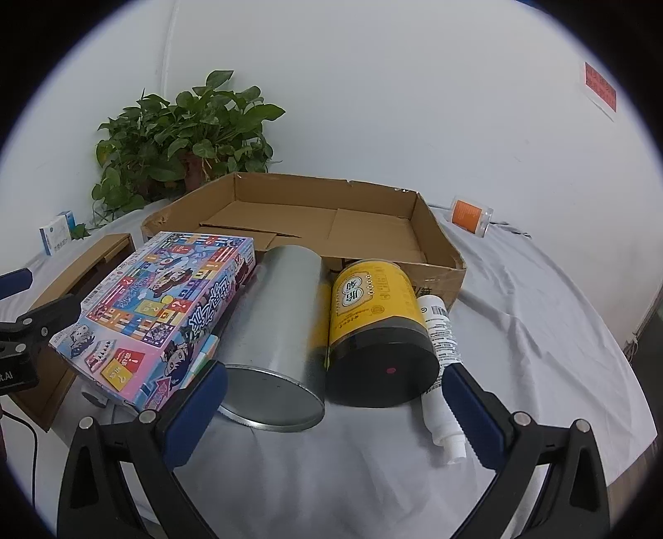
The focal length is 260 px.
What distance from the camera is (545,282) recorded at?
15.79 inches

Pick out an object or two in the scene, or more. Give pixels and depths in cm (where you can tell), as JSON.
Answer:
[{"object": "white bottle", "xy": [441, 357]}, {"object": "yellow-labelled black-lidded jar", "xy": [375, 319], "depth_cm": 16.7}, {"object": "colourful board-game box", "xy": [166, 307], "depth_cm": 14.6}, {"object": "silver tin", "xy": [276, 336], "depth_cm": 15.3}, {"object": "open cardboard tray", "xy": [444, 253], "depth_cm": 32.4}]

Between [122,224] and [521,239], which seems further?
[521,239]

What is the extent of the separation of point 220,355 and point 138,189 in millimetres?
721

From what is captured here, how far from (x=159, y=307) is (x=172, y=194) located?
61.4 cm

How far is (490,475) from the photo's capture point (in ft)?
0.44

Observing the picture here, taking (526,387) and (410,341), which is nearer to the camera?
(410,341)

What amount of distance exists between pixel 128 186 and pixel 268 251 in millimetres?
611

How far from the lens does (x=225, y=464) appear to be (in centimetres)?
13.7

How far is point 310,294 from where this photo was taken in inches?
7.84

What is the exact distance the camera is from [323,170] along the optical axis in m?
0.69

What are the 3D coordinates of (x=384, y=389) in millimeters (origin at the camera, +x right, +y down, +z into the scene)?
(38, 76, 176)

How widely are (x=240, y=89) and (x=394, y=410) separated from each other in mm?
850

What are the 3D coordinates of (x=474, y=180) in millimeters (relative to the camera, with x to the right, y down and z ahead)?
(432, -325, 640)

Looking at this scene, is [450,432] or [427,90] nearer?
[450,432]

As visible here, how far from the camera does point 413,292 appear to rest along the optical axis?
216 millimetres

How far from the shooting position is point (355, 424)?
0.587ft

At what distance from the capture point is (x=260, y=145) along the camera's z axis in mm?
552
